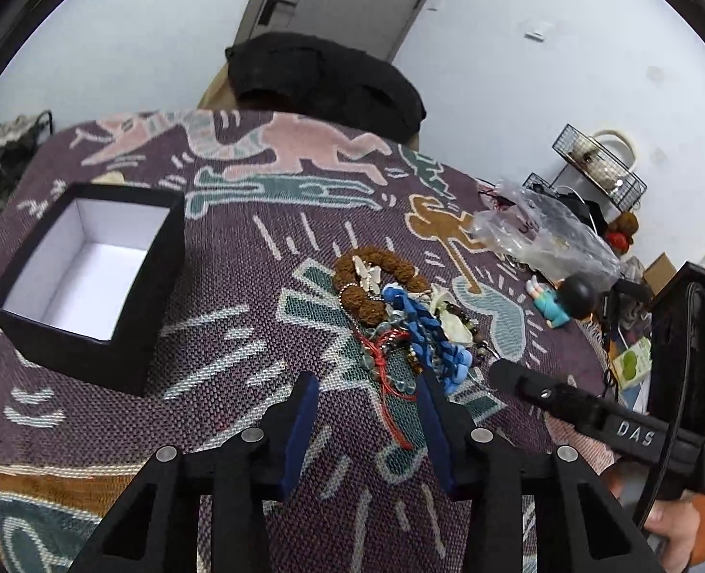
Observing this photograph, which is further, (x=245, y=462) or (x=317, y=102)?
(x=317, y=102)

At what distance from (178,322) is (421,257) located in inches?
9.57

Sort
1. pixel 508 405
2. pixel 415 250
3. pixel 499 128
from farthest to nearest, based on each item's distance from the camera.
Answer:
pixel 499 128
pixel 415 250
pixel 508 405

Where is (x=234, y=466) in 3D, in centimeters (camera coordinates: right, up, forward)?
(-3.1, -4.6, 6.2)

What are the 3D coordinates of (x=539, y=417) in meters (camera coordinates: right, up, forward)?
(0.175, -0.121, 0.219)

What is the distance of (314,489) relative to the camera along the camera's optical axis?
0.133 m

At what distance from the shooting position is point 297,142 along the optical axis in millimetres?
378

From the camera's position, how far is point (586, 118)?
23.26 inches

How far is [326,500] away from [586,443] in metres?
0.297

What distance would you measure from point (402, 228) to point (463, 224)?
0.445 feet

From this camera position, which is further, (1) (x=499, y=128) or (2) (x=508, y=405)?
(1) (x=499, y=128)

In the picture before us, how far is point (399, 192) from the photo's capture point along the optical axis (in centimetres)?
40.3

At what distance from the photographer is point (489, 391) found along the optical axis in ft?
0.728

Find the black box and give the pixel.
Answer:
[92, 275]

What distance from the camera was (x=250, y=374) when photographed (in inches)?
6.55

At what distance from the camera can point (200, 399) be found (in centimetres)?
14.3

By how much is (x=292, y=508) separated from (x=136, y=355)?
0.370ft

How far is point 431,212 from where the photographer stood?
0.397 metres
